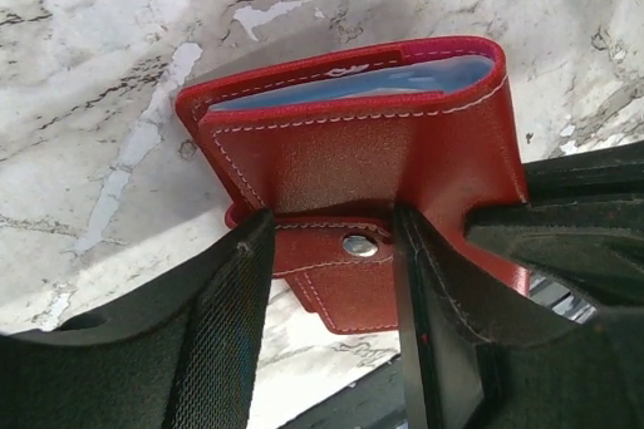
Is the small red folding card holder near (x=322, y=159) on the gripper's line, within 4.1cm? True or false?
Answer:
true
